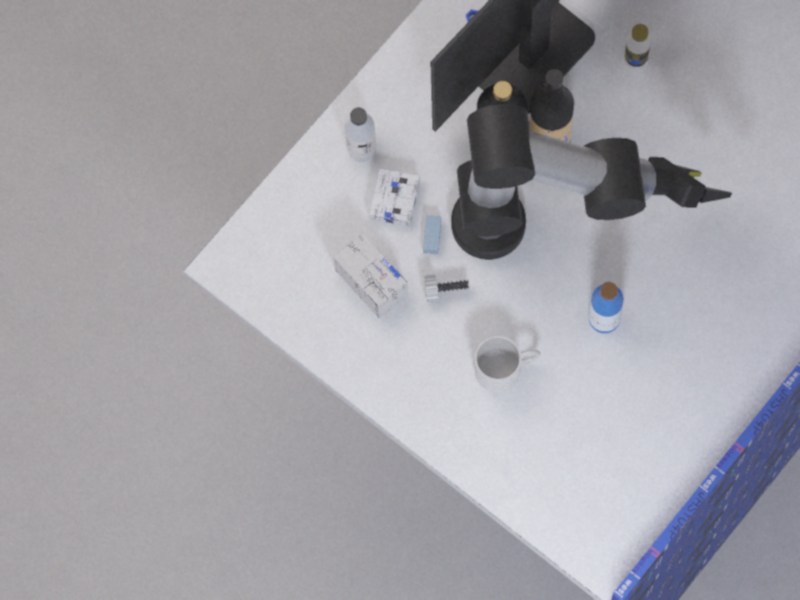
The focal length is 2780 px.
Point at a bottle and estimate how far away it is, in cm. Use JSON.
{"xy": [552, 108], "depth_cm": 476.4}
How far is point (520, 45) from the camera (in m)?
4.943
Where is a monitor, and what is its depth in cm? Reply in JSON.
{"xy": [506, 51], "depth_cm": 491.3}
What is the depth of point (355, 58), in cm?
597.7
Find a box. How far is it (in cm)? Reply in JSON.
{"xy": [394, 197], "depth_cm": 492.3}
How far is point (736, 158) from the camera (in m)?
4.962
